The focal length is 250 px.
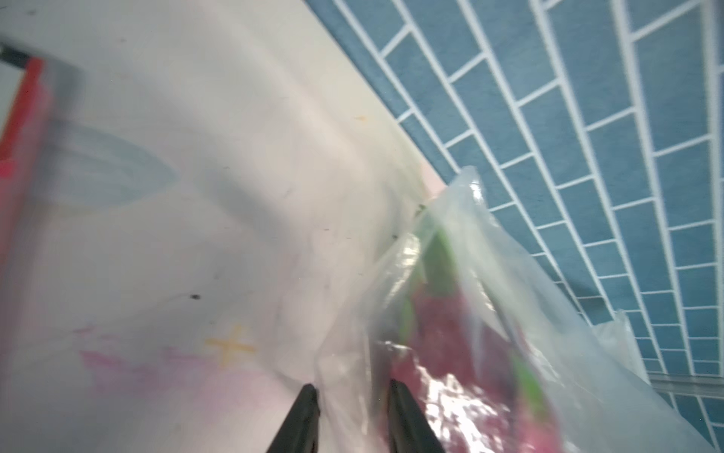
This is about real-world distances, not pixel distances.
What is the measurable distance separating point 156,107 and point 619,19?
0.316 metres

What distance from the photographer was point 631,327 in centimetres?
47.8

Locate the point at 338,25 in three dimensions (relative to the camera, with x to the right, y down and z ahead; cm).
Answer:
(-1.4, -19.0, 23.7)

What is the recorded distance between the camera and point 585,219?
0.337 meters

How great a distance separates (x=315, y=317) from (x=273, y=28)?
0.646ft

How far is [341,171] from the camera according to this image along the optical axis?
0.198m

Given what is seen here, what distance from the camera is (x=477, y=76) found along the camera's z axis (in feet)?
0.812

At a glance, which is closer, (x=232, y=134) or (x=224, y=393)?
(x=224, y=393)

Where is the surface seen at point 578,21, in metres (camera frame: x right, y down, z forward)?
(0.174, -0.160, 0.197)

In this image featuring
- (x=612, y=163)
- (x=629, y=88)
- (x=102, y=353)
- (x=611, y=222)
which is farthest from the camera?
(x=611, y=222)

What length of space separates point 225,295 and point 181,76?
0.109 m

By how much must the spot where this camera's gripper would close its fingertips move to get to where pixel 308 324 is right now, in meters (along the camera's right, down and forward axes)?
(-0.026, -0.006, 0.052)

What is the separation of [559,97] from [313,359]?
12.14 inches

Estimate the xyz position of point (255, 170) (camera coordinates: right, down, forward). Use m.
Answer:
(-0.058, -0.039, 0.148)

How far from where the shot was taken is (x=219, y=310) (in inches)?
4.66

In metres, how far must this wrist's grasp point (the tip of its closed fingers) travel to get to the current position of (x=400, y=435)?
0.025

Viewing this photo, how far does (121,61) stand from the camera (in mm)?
116

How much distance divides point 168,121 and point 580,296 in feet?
2.036

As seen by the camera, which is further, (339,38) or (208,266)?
(339,38)

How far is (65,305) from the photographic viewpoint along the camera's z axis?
3.42 inches

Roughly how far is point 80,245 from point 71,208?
0.014 meters

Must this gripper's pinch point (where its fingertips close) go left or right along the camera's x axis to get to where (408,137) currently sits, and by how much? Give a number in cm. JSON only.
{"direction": "right", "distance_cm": 6.4}

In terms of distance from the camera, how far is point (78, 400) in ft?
0.276

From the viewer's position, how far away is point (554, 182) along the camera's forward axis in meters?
0.309

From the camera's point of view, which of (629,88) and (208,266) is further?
(629,88)

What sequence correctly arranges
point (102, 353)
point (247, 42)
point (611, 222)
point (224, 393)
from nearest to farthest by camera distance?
point (102, 353), point (224, 393), point (247, 42), point (611, 222)

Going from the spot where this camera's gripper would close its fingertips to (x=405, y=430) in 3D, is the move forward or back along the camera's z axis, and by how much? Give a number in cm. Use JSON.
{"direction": "back", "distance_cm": 2.3}
